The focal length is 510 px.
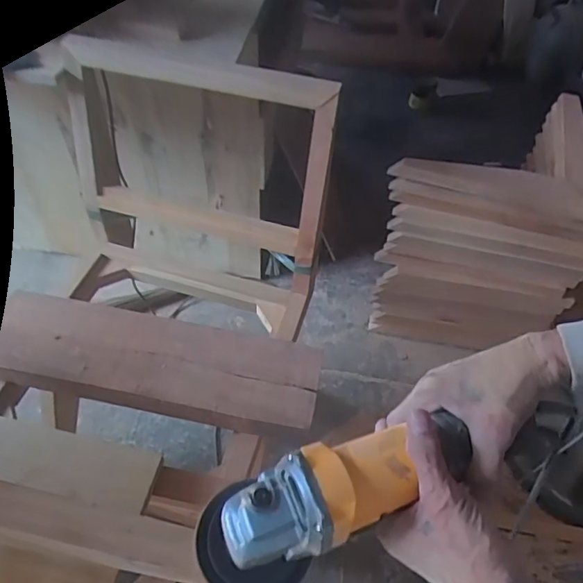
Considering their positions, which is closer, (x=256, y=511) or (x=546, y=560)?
(x=256, y=511)

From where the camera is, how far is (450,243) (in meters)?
1.249

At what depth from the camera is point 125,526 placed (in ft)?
1.334

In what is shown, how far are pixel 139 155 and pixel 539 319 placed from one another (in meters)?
1.116

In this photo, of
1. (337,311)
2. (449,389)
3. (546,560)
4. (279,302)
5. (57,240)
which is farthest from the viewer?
(337,311)

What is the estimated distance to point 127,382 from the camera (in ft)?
2.644

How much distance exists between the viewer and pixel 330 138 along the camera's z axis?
32.33 inches

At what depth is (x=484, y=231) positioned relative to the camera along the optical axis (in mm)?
1213

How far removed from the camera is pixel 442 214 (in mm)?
1215

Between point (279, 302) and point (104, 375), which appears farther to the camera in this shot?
point (279, 302)

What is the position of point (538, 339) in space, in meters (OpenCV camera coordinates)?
(0.195, 0.038, 0.404)

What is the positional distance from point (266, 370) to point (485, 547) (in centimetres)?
53.8

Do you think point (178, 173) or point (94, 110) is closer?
point (94, 110)

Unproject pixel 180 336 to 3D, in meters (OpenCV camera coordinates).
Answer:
(-0.188, 0.076, 0.870)

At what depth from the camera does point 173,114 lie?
1.156 m

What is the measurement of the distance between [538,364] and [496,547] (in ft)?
0.450

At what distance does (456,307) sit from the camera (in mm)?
1349

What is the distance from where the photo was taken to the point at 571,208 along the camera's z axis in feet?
3.773

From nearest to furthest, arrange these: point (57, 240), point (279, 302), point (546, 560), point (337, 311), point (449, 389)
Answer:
point (449, 389) < point (279, 302) < point (546, 560) < point (57, 240) < point (337, 311)

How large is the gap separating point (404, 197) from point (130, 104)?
2.161ft

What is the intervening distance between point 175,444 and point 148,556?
88.6 centimetres

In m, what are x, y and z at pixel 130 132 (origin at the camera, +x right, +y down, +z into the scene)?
(-0.382, -0.375, 1.211)

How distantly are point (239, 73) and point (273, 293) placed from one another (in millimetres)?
414
